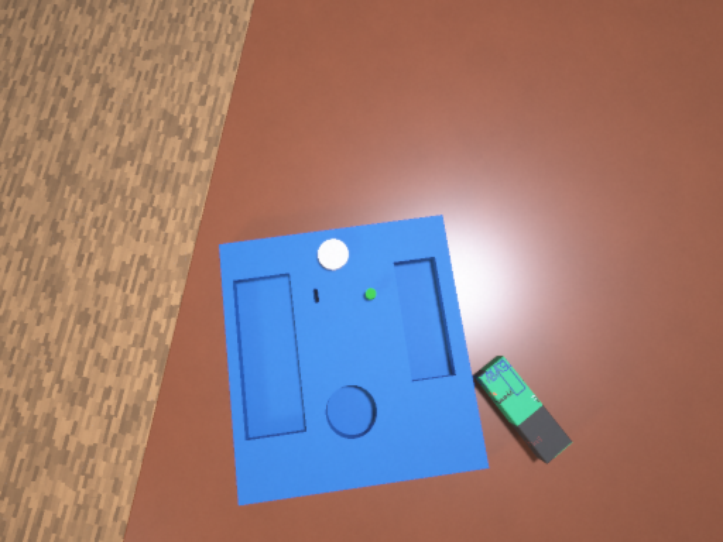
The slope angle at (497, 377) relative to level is 0°.
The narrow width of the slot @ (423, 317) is 4 cm.
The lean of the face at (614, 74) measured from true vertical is 90°.
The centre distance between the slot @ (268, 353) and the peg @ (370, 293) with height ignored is 10 cm.
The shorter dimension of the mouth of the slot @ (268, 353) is 5 cm.
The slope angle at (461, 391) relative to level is 0°.
